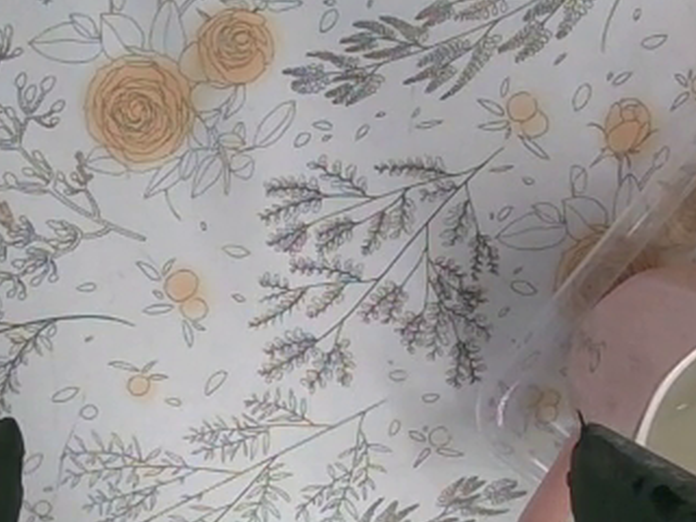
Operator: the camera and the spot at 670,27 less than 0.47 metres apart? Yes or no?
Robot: Yes.
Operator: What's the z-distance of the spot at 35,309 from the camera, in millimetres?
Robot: The distance between the lens and the spot at 35,309 is 348 millimetres.
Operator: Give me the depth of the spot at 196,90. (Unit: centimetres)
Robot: Relative to the camera, the spot at 196,90 sits at a depth of 33.7 centimetres.
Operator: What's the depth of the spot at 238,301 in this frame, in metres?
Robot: The spot at 238,301 lies at roughly 0.349 metres from the camera.
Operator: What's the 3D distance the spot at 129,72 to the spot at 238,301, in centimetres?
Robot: The 3D distance between the spot at 129,72 and the spot at 238,301 comes to 9.1 centimetres.
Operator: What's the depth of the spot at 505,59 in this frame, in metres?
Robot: The distance between the lens and the spot at 505,59 is 0.338 metres.
